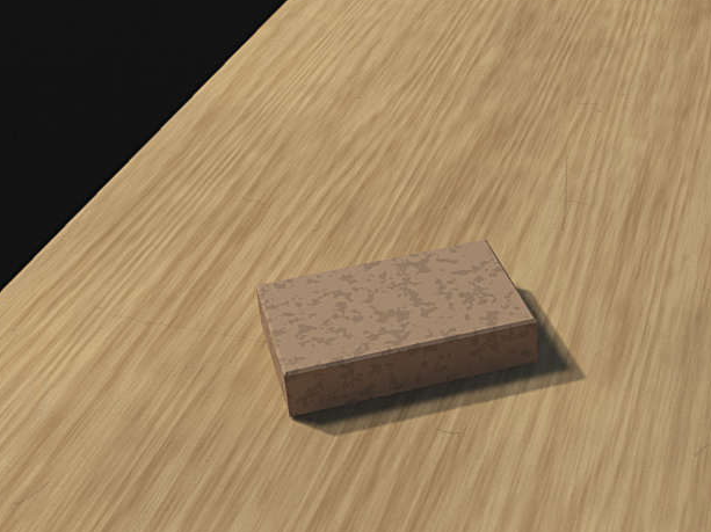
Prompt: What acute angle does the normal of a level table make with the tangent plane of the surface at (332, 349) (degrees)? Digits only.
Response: 90

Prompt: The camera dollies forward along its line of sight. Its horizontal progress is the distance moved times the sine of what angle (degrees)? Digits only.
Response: 55

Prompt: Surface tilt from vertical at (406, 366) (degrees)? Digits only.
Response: 0

